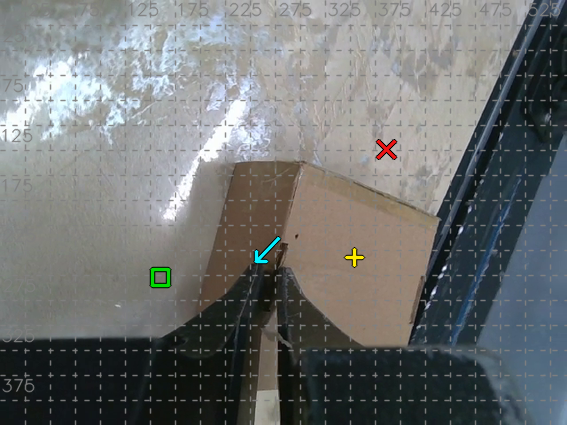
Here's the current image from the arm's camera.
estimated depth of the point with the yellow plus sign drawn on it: 16.9 cm.
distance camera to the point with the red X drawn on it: 26.6 cm.
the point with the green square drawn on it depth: 17.9 cm.
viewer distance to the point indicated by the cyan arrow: 15.7 cm.
